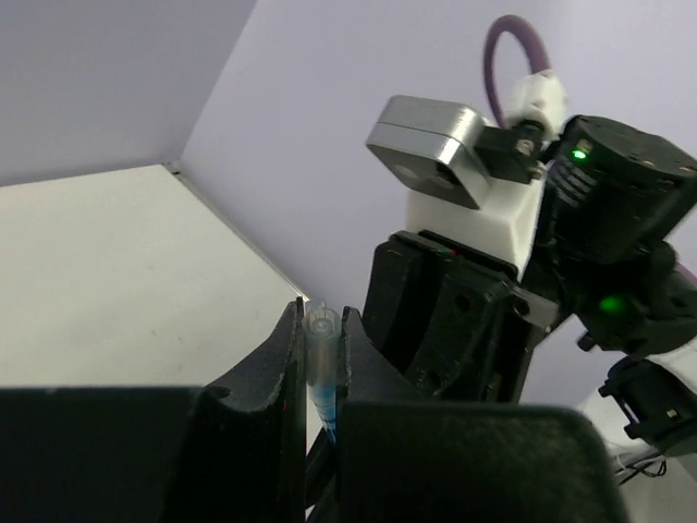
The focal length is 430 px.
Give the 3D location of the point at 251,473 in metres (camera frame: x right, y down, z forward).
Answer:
(-0.011, 0.024, 0.049)

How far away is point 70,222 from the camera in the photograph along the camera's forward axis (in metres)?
0.620

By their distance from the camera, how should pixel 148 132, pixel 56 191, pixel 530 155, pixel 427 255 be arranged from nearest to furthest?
pixel 530 155 < pixel 427 255 < pixel 56 191 < pixel 148 132

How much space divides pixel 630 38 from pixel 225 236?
2.345ft

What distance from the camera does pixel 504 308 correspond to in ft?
0.552

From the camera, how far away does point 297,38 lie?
2.418 feet

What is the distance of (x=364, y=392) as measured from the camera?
7.7cm

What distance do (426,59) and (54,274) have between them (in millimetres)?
623

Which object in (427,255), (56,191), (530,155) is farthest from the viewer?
(56,191)

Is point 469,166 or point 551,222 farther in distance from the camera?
point 551,222

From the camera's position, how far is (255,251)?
0.849 meters

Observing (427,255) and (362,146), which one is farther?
(362,146)

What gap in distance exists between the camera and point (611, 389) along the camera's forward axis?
0.465 m

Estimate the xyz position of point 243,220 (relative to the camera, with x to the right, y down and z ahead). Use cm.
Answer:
(-21.6, -9.1, 88.9)

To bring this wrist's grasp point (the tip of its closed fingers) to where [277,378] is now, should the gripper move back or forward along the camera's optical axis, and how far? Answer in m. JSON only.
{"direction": "back", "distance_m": 0.066}

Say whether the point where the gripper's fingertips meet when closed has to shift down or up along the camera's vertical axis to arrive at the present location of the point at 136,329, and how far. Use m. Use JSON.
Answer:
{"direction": "down", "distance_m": 0.070}

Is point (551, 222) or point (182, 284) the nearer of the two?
point (551, 222)

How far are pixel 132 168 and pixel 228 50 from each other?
282 mm

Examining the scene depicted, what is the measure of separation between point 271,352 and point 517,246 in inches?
4.53

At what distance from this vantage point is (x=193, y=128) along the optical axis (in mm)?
863

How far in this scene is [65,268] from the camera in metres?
0.565

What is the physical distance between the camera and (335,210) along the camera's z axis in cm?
80.8

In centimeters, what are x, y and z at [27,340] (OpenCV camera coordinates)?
(-36.0, 8.6, 47.5)

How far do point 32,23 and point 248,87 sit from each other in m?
0.364

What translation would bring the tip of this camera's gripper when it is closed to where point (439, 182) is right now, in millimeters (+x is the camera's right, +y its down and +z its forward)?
(42, -49, 16)

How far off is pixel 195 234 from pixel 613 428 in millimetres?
684

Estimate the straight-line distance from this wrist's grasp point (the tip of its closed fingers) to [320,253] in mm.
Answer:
700
